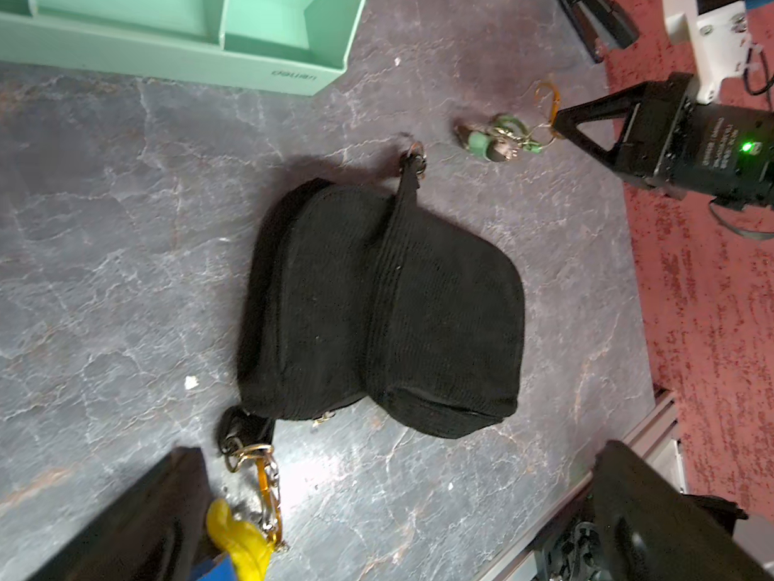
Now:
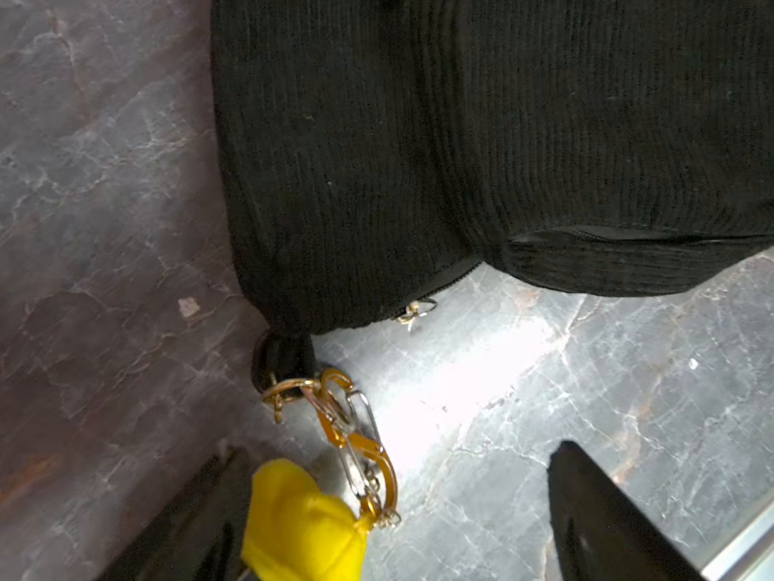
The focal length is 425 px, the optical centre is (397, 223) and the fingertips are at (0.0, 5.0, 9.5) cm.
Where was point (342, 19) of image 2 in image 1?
[341, 252]
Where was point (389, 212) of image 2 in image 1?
[332, 356]
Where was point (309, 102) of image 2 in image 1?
[316, 289]
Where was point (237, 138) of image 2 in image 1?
[284, 302]
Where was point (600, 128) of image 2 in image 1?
[436, 338]
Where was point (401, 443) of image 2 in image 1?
[286, 505]
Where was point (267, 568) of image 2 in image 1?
[237, 551]
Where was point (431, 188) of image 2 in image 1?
[353, 349]
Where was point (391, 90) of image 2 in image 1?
[352, 292]
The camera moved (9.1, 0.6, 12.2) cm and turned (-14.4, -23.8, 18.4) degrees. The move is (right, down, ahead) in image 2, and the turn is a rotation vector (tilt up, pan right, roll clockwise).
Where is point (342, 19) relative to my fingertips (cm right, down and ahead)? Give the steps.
In image 1: (341, 252)
Lens distortion: small
Corrected for the turn = (341, 252) rotated by (14.4, 23.8, -18.4) degrees = (514, 131)
Parallax in x = 514 - 342 = 172 px
Pixels from centre = 514 - 397 = 117 px
Depth = (focal length · move right - pixels from centre · move ahead) / parallax = (425 · 9.1 - 117 · 12.2) / 172 = (3867.5 - 1427.4) / 172 = 2440.1 / 172 = 14.2 cm
Right of the camera ≈ -1.8 cm
Down from the camera ≈ -6.4 cm
Offset = (right, down, depth) - fingertips = (-1.8, -6.4, 14.2) - (0.0, 5.0, 9.5) = (-1.8, -11.4, 4.7) cm
Between the fingers? no
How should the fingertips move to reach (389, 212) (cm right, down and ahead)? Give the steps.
In image 1: (332, 356)
Lens distortion: small
Corrected for the turn = (332, 356) rotated by (14.4, 23.8, -18.4) degrees = (537, 233)
Parallax in x = 537 - 389 = 148 px
Pixels from centre = 537 - 397 = 140 px
Depth = (focal length · move right - pixels from centre · move ahead) / parallax = (425 · 9.1 - 140 · 12.2) / 148 = (3867.5 - 1708) / 148 = 2159.5 / 148 = 14.6 cm
Right of the camera = (x - centre x) · depth / focal length = (389 - 397) · 14.6 / 425 = -0.3 cm
Down from the camera = (y - centre y) · depth / focal length = (212 - 223) · 14.6 / 425 = -0.4 cm
Offset = (right, down, depth) - fingertips = (-0.3, -0.4, 14.6) - (0.0, 5.0, 9.5) = (-0.3, -5.4, 5.1) cm
Between the fingers? no
